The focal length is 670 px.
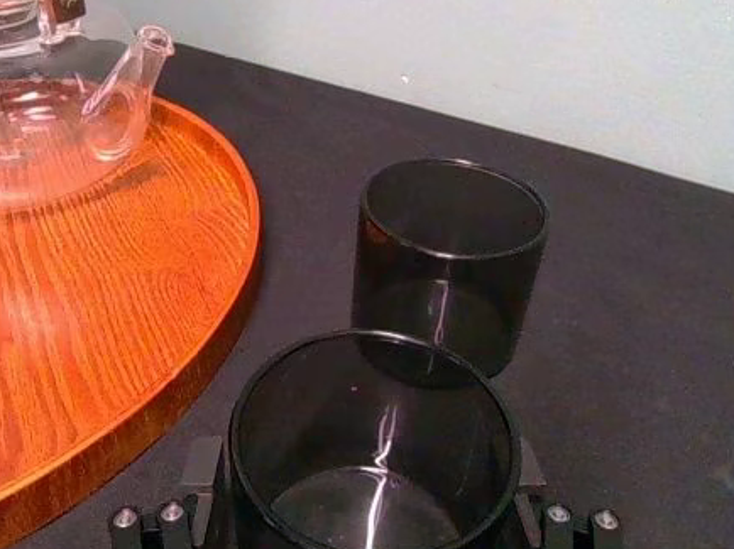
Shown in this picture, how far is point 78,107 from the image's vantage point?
28.6 cm

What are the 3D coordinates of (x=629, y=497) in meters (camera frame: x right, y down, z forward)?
(0.081, 0.069, 0.211)

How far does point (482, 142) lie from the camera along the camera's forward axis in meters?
0.407

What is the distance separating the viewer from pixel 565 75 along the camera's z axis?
398 millimetres

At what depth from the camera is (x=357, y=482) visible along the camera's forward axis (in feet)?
0.626

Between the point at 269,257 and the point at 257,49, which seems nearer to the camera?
the point at 269,257

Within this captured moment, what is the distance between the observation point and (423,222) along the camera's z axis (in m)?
0.270

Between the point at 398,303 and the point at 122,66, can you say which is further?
the point at 122,66

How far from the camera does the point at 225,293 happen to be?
27.2cm

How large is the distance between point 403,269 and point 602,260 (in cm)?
13.7

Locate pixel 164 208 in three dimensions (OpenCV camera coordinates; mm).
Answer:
(-99, -32, 320)

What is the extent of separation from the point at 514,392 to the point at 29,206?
0.745ft

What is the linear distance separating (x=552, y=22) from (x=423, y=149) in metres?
0.104

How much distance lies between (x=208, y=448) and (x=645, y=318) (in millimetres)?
195

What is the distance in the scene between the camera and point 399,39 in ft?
1.438

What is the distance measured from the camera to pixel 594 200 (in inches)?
14.09

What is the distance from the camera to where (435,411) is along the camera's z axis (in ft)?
0.604

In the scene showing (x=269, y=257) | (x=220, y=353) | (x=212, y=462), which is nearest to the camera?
(x=212, y=462)

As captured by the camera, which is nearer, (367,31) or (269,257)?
(269,257)

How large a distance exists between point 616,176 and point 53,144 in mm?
296

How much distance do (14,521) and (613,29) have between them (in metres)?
0.367

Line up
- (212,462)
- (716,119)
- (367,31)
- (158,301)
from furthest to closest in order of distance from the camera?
(367,31) > (716,119) > (158,301) > (212,462)

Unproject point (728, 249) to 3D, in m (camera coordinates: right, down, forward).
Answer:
(0.174, -0.013, 0.328)
